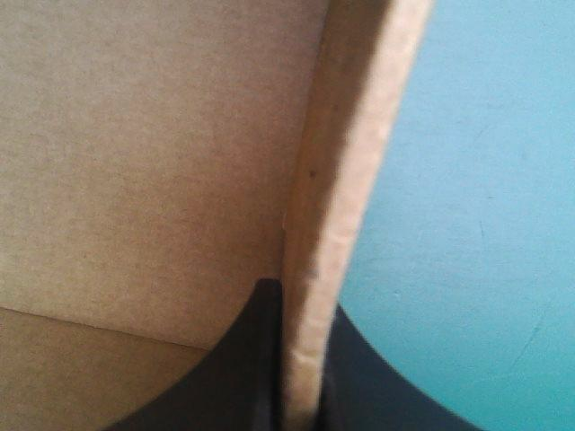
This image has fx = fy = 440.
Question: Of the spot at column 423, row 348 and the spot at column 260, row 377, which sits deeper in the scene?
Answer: The spot at column 423, row 348.

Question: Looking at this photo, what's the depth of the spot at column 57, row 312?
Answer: 18.3 centimeters.

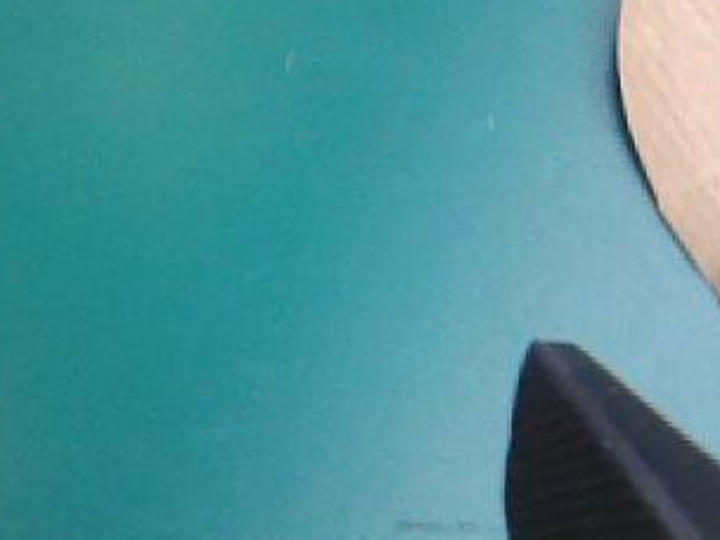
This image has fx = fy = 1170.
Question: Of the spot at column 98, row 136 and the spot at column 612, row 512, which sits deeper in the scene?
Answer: The spot at column 98, row 136.

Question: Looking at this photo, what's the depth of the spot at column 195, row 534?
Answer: 27.3 centimeters.

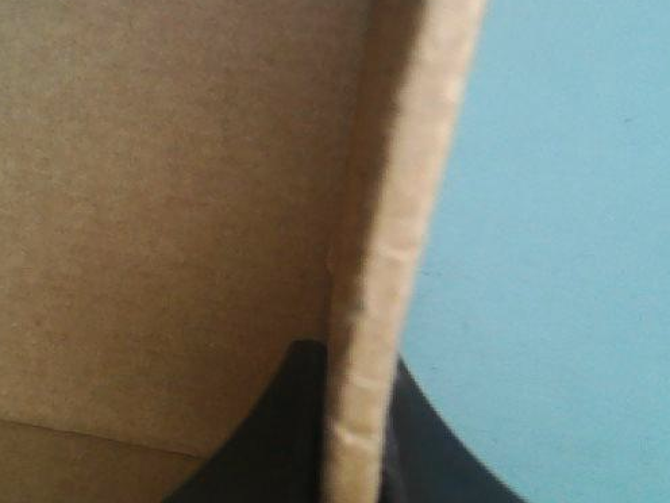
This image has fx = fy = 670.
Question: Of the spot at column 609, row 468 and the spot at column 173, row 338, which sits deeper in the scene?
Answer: The spot at column 609, row 468.

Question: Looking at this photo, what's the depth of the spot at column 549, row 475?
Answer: 28.9 centimeters.

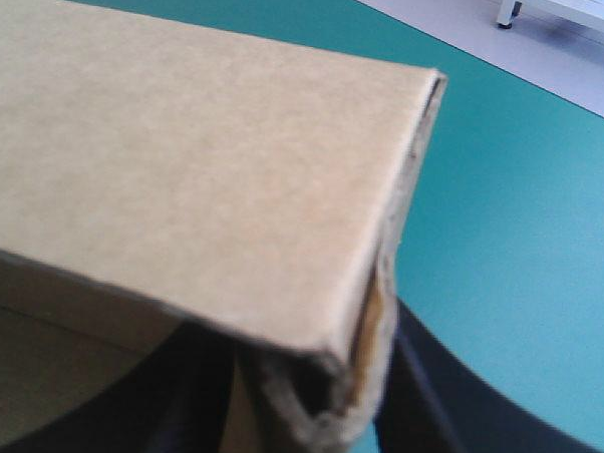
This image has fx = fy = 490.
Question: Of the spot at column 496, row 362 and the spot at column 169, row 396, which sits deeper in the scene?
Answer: The spot at column 496, row 362.

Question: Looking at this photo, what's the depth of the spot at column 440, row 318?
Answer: 26.1 centimeters.

